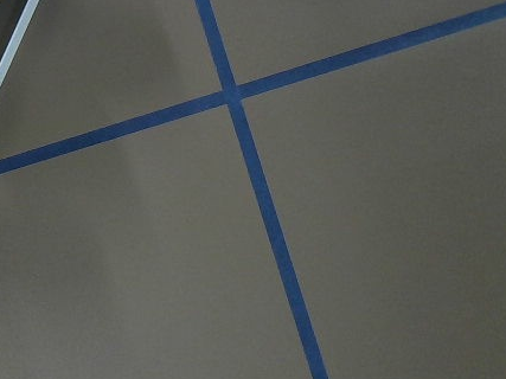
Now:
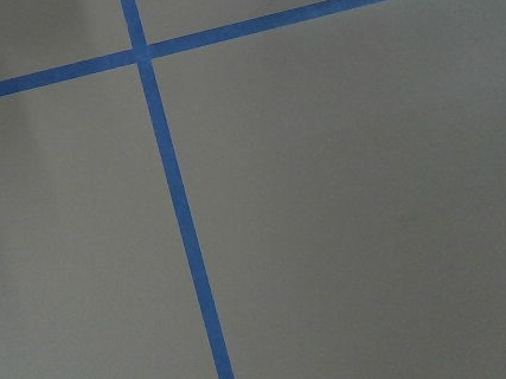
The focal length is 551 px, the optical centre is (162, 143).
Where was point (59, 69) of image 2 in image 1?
[154, 114]
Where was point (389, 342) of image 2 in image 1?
[501, 378]
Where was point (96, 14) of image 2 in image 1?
[186, 60]
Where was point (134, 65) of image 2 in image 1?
[225, 106]
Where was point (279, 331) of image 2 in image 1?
[382, 364]
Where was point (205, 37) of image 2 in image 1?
[293, 74]
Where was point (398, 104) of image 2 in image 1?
[501, 131]
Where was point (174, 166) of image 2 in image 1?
[269, 202]
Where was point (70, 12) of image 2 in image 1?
[162, 59]
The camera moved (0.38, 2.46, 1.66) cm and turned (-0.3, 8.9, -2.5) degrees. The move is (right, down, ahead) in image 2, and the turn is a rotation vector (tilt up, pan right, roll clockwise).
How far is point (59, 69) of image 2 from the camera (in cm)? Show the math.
In image 1: (154, 114)
Lens distortion: small
Without the rotation = (154, 114) rotated by (0.3, -8.9, 2.5) degrees = (69, 108)
Parallax in y = 108 - 69 = 39 px
Pixels from centre = 108 - 143 = -35 px
Depth = (focal length × move down - pixels from centre × move ahead) / parallax = (551 × 2.46 - (-35) × 1.66) / 39 = (1355.46 - (-58.1)) / 39 = 1413.56 / 39 = 36.2 cm
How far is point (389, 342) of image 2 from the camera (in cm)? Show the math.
In image 1: (501, 378)
Lens distortion: small
Without the rotation = (501, 378) rotated by (0.3, -8.9, 2.5) degrees = (383, 369)
Parallax in y = 369 - 342 = 27 px
Pixels from centre = 369 - 143 = 226 px
Depth = (focal length × move down - pixels from centre × move ahead) / parallax = (551 × 2.46 - 226 × 1.66) / 27 = (1355.46 - 375.16) / 27 = 980.3 / 27 = 36.3 cm
